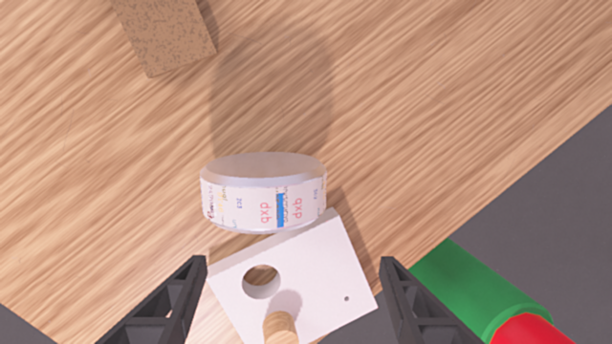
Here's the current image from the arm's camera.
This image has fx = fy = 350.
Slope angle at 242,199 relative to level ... 22°
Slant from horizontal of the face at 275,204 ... 3°
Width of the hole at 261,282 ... 1.3 inches
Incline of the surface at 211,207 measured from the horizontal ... 56°
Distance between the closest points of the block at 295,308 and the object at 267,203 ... 1.0 inches
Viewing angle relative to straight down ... 19°
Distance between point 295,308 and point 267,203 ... 5.4 inches
